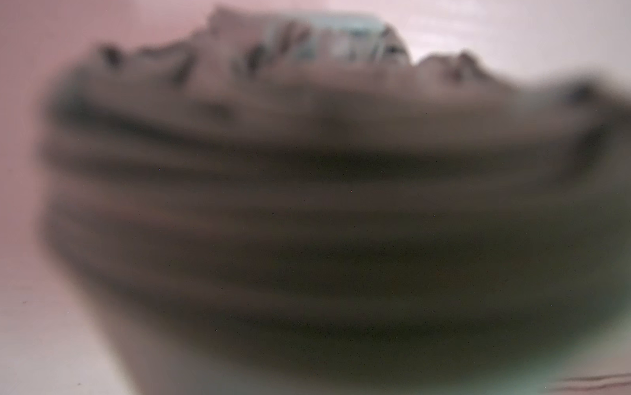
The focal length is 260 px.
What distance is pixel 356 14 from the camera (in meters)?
0.073

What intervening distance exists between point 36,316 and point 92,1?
0.104 m

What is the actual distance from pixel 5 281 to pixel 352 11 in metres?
0.140

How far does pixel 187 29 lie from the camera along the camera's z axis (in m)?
0.067

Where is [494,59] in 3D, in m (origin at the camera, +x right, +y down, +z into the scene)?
(0.056, -0.040, 0.086)

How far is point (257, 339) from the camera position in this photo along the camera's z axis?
0.101m

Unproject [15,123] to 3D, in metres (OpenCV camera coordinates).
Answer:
(-0.084, -0.019, 0.068)

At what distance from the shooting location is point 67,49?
63 millimetres

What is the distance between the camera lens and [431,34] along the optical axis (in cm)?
7.8

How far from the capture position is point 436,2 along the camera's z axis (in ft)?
0.245

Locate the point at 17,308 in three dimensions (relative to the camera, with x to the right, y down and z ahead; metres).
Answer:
(-0.108, 0.038, 0.089)

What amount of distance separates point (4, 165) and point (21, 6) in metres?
0.042

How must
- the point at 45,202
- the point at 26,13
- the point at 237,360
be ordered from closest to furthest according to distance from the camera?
the point at 26,13
the point at 45,202
the point at 237,360

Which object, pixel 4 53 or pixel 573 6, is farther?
pixel 573 6

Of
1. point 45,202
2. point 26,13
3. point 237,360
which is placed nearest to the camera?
point 26,13

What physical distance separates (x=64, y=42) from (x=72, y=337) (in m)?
0.100

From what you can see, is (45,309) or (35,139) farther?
(45,309)

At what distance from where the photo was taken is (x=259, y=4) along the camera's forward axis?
0.067 metres

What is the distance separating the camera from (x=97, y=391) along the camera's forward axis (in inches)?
4.41

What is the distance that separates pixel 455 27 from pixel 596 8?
45 millimetres

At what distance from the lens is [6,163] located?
0.071 m
